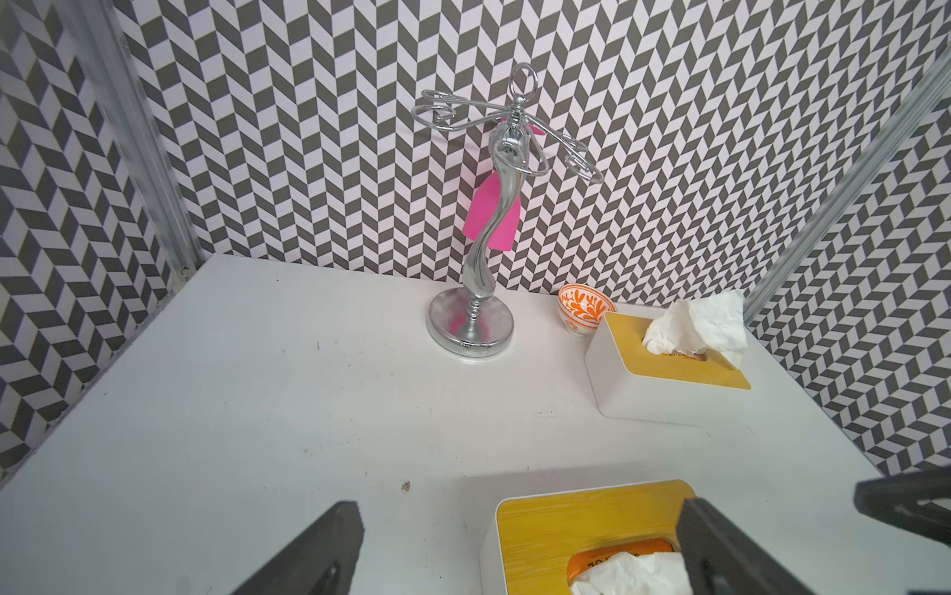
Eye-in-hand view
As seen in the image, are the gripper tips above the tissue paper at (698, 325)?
No

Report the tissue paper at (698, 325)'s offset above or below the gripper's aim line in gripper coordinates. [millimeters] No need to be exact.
Down by 122 mm

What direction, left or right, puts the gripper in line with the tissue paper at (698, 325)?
Right

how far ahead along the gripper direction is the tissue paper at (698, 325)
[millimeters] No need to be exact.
Approx. 340 mm

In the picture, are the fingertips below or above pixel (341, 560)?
Above

